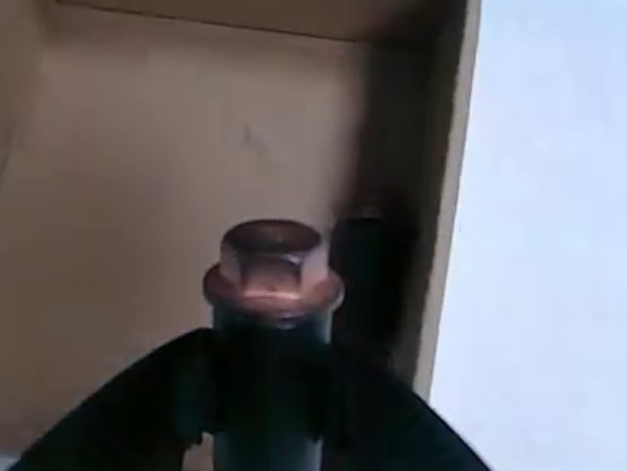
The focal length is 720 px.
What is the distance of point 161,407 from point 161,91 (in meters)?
0.17

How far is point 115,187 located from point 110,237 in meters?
0.02

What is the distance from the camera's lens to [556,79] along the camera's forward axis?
0.827 feet

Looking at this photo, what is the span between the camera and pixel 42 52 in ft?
0.86

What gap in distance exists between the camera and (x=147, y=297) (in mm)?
234

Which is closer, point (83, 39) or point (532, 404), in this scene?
point (532, 404)

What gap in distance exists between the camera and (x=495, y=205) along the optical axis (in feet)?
0.79

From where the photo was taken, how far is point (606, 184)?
0.786 ft

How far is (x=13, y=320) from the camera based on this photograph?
0.23 m

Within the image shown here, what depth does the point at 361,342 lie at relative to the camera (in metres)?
0.21

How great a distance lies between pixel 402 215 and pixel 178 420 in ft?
0.41

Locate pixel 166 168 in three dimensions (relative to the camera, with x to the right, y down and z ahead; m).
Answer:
(-0.050, -0.023, 0.247)

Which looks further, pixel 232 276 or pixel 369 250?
pixel 369 250

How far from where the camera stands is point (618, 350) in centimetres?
22.3

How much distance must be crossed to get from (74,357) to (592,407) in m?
0.16

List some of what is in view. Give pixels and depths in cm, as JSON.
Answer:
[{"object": "dark cylinder", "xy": [363, 279], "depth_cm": 21.6}, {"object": "cardboard box", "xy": [166, 141], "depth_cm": 25.0}]

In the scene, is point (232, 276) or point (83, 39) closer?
point (232, 276)

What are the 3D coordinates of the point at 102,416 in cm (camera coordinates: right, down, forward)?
(-3.2, 2.7, 10.7)
